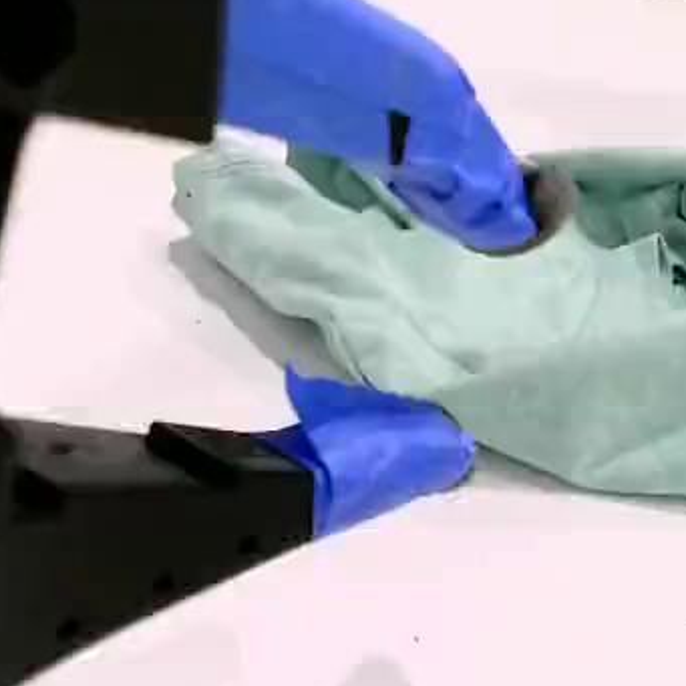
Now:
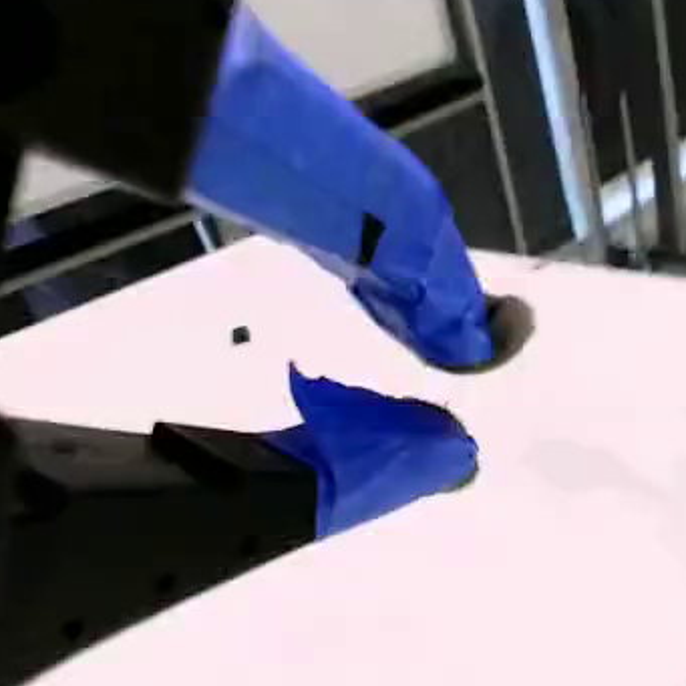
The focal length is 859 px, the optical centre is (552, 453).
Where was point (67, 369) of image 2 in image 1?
out of view
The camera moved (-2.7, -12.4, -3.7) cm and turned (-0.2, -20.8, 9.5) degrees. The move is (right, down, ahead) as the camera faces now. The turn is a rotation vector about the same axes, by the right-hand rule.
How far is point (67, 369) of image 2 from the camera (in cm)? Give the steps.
Match in image 1: out of view, so can't triangulate
Depth ≈ 69.0 cm
